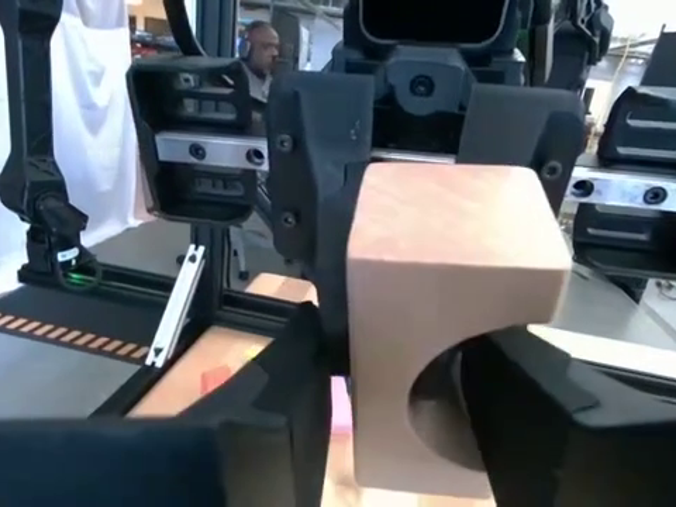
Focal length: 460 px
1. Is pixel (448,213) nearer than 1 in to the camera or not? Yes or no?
no
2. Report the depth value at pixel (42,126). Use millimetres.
Somewhere near 558 mm.
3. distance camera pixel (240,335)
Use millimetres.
Depth: 593 mm.
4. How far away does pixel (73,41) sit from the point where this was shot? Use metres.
The camera is 2.417 m from pixel (73,41).
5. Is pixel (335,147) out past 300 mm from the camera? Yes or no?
no
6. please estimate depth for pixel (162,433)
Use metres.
I'd estimate 0.036 m.
